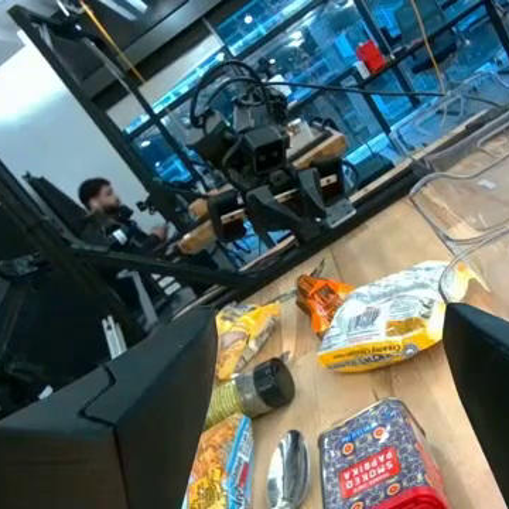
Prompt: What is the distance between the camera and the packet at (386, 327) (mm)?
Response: 388 millimeters

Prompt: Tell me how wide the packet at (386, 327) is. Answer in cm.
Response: 12.5 centimeters

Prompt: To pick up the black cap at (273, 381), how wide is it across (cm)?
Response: 3.7 centimeters

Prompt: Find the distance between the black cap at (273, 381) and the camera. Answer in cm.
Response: 43.8 centimeters

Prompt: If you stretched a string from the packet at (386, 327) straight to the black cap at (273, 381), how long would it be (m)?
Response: 0.125 meters

